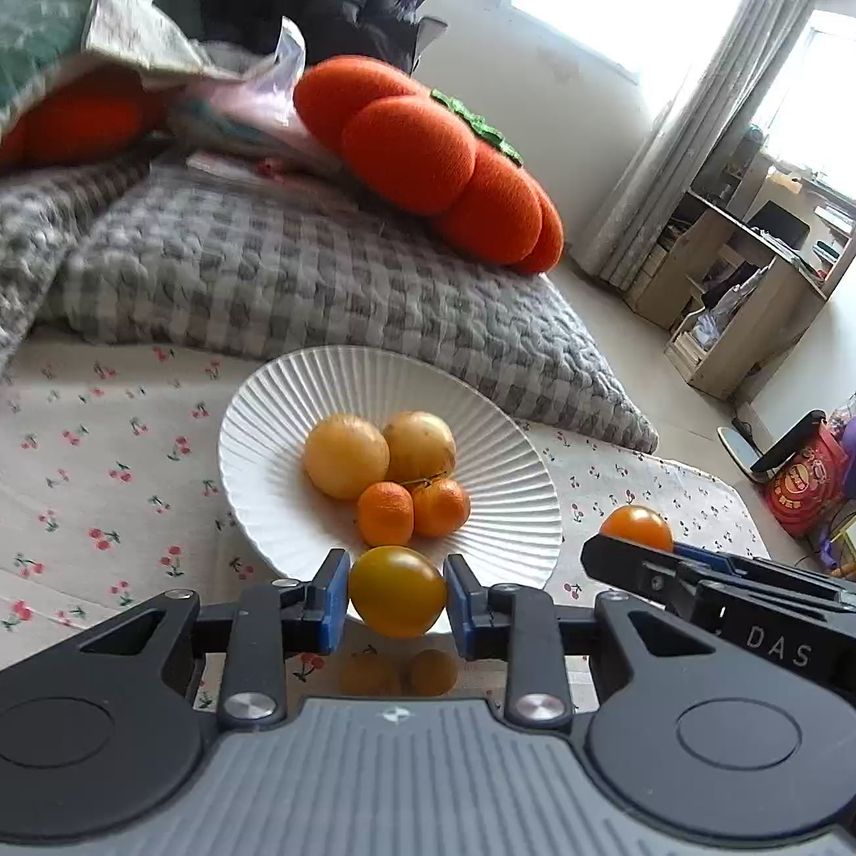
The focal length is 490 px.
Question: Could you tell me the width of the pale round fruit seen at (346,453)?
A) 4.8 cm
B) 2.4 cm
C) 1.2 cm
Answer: A

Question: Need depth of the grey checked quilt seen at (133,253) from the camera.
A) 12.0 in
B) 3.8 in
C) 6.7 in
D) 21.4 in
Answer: A

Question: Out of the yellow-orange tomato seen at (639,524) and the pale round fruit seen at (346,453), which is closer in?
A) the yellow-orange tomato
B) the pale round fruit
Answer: A

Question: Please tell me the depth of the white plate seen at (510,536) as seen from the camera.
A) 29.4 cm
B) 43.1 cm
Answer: A

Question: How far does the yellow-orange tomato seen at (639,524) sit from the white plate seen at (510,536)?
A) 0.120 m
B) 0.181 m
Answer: A

